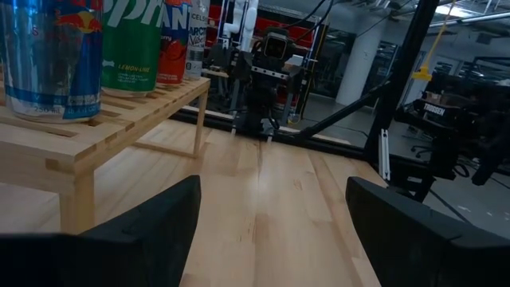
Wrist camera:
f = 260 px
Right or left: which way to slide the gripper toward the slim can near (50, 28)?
Left
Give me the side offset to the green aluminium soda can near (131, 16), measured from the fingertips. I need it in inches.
Left by 4.8 in
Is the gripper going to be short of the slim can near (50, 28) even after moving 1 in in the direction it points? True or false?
True
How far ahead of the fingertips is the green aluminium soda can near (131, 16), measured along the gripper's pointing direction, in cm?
15.6 cm
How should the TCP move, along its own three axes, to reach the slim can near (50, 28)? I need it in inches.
Left by 5.0 in, up by 2.7 in and forward by 2.5 in
